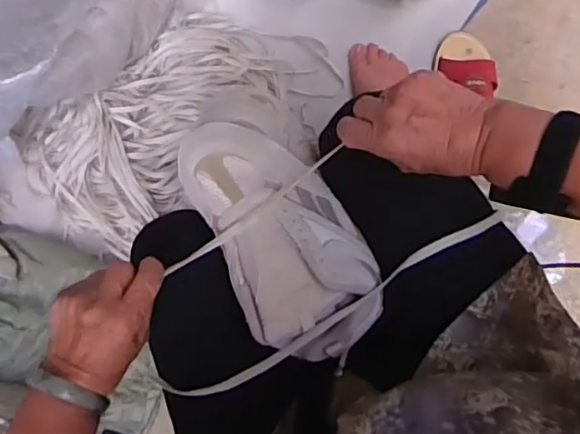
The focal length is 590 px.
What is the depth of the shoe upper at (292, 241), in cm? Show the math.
Endpoints: (226, 122), (337, 356)
Real span ≈ 21.9 cm
Span in pixels = √((337 - 226)² + (356 - 122)²) = 259 px
Distance = focal length × real span / span in pixels = 590 × 21.9 / 259 = 49.9 cm
